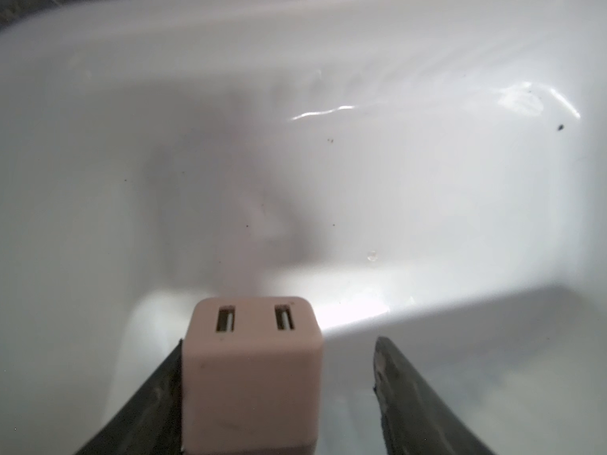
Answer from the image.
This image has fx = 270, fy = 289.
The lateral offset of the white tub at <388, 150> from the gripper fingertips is 4.9cm to the right.
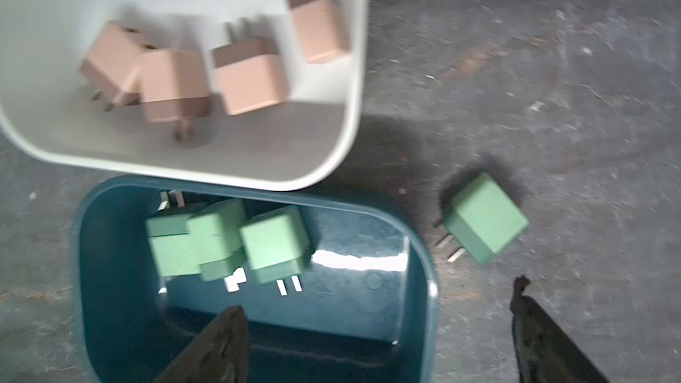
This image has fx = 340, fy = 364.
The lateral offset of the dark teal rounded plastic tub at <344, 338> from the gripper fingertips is 2.9cm to the left.
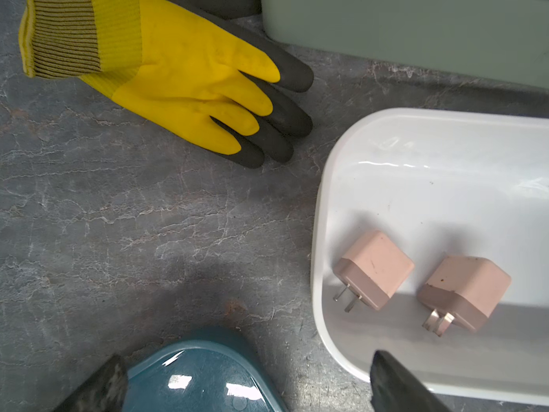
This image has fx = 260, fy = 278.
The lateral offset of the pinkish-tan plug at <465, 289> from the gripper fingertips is 15.5cm to the right.
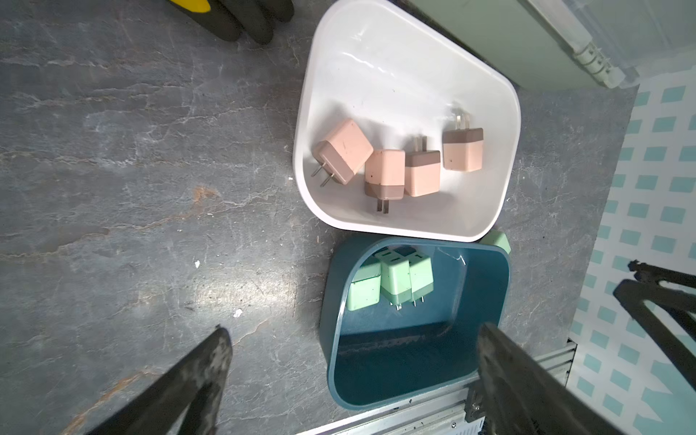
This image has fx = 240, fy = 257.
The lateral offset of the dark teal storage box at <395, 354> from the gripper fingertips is 5.8cm to the right.
